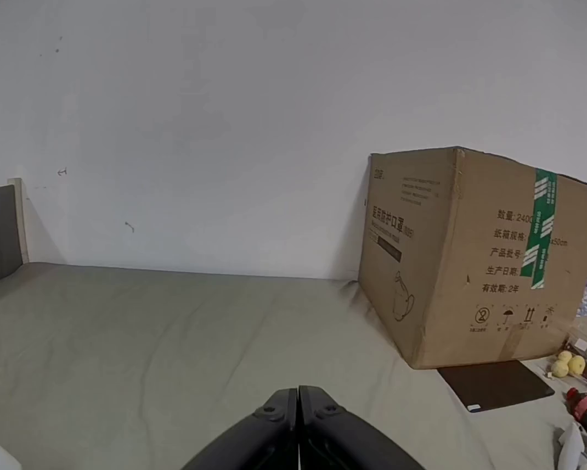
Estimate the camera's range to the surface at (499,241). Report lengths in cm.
57.6 cm
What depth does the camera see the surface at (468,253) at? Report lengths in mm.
581 mm
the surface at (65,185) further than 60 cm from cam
yes
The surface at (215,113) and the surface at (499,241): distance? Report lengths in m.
0.990 m
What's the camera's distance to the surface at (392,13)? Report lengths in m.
1.004 m
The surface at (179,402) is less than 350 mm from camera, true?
no
